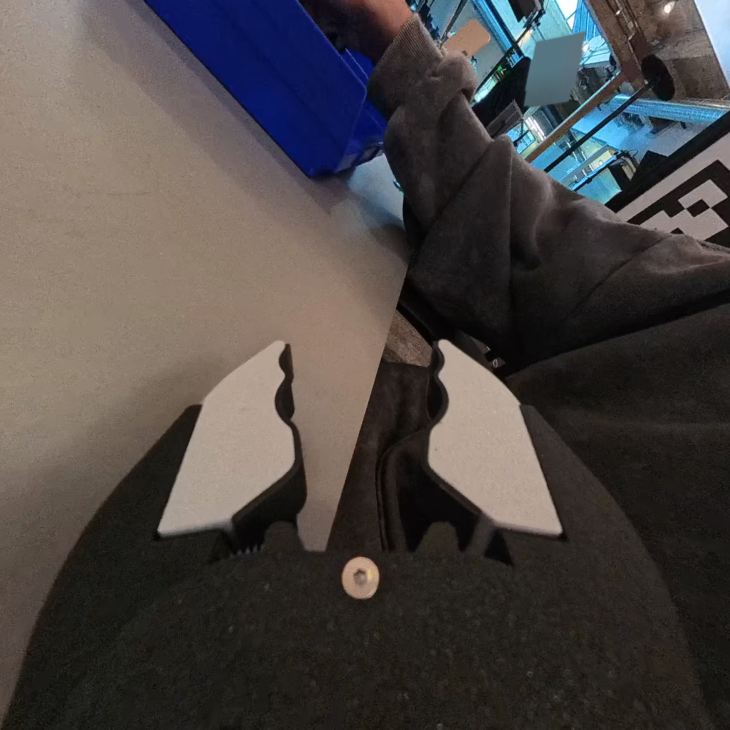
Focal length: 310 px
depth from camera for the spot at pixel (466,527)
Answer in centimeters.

6.5 cm

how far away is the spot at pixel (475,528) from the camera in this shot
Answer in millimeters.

64 mm

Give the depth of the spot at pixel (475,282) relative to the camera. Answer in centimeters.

40.9 cm

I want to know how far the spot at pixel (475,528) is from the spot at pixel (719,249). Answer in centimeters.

44.1 cm

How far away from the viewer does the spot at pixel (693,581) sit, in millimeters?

171 mm

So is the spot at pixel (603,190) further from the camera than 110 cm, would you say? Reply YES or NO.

YES

